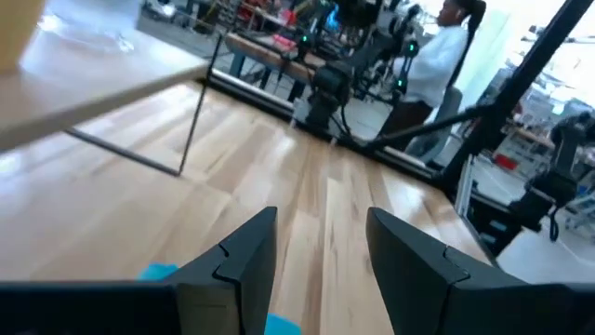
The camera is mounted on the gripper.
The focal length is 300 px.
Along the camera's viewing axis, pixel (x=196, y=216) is 34.0 cm out.
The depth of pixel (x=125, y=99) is 19.6 cm.
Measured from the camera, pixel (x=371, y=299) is 34.3 cm away.
